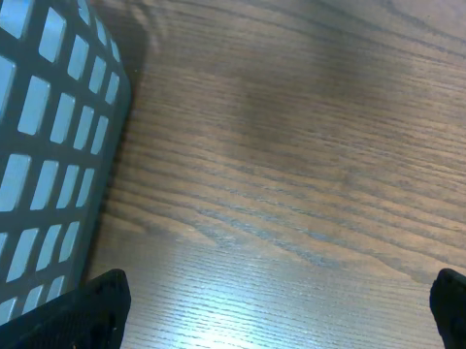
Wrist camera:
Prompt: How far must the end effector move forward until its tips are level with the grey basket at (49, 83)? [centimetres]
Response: 8.2

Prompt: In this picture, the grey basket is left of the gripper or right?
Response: left

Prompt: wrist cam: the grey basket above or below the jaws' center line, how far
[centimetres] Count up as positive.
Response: 4.6

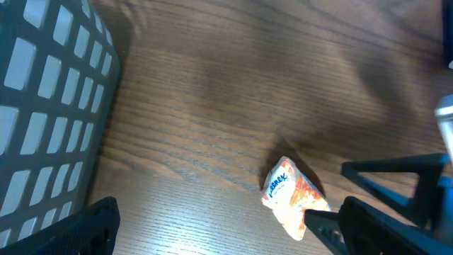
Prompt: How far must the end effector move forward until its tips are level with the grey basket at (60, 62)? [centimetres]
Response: 8.2

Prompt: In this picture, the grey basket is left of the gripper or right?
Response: left

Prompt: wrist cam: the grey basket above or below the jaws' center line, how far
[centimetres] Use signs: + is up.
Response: 4.5

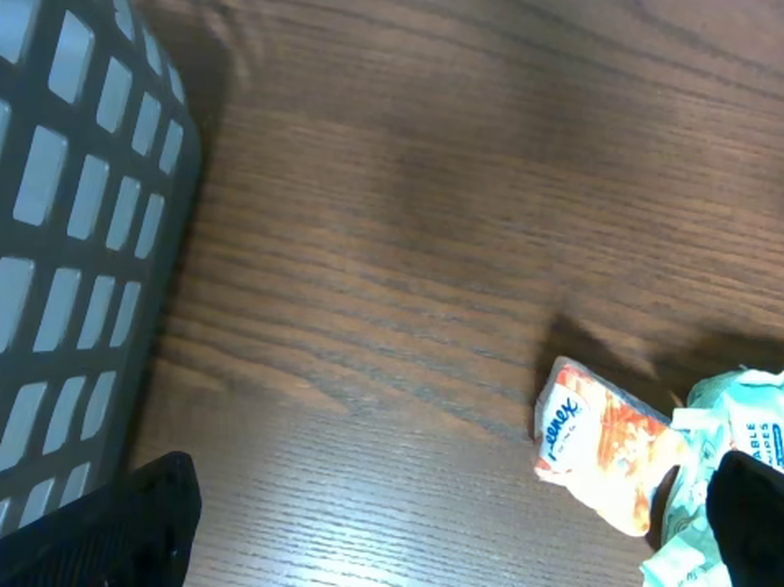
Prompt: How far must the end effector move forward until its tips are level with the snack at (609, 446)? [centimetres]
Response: 9.6

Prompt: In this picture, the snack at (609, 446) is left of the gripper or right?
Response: right

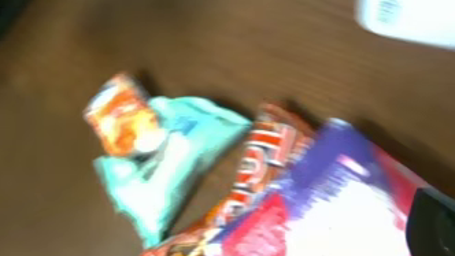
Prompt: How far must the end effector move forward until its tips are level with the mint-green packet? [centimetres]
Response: 20.8

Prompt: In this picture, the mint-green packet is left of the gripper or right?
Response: left

